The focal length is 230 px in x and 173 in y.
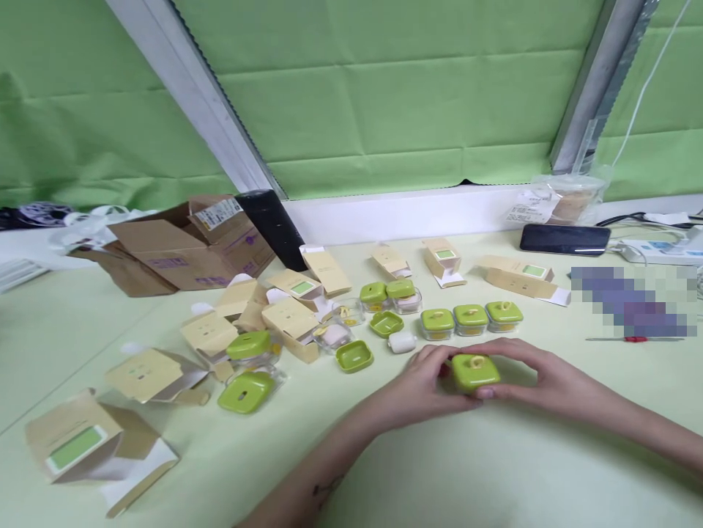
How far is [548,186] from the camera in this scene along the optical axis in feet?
1.185

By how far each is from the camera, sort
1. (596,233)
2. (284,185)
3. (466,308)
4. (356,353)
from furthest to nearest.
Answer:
1. (284,185)
2. (596,233)
3. (356,353)
4. (466,308)

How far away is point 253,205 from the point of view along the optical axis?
46.2cm

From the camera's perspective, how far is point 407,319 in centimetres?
36.6

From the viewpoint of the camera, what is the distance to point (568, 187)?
351mm

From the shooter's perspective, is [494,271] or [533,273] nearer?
[533,273]

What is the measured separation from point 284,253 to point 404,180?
384mm

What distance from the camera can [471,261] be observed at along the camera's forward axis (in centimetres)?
45.1

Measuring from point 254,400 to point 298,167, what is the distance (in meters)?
0.593

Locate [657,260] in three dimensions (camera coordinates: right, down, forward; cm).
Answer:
(56.1, -0.7, 31.3)

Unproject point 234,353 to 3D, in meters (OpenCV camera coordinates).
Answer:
(-0.142, 0.151, 0.344)

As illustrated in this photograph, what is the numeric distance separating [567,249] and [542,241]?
0.056 metres

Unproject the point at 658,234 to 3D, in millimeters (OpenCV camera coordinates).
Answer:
(739, -95, 409)

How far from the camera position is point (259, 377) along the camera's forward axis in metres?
0.304

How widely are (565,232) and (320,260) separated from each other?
50.6cm

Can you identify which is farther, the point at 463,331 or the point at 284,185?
the point at 284,185

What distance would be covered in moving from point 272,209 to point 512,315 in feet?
1.501

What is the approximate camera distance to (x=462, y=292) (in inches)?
15.46

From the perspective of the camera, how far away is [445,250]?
0.447 metres

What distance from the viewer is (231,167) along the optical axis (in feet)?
1.954

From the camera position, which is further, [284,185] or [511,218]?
[284,185]

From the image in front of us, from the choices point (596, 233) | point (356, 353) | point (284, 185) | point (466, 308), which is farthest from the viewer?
point (284, 185)

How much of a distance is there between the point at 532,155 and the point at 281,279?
0.694 metres
